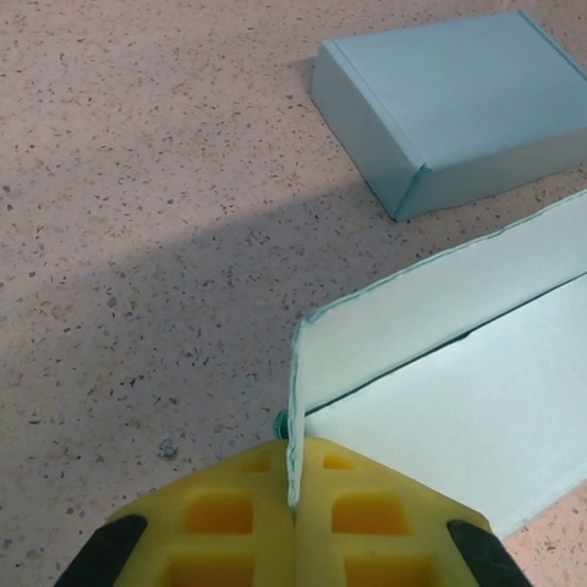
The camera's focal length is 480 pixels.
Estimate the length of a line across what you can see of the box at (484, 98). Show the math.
True size ~ 15.8 cm
Endpoints: (338, 137), (585, 72)
Size in the image = sqrt((585 - 338)**2 + (137 - 72)**2) = 255 px
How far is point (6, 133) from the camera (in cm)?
25.1
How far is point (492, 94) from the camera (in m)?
0.26
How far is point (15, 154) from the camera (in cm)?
24.5
